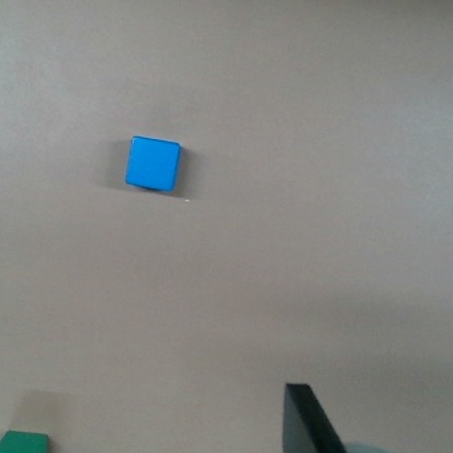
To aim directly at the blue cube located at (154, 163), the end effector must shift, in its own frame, up.
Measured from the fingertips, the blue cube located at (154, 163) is 39.0 cm away.
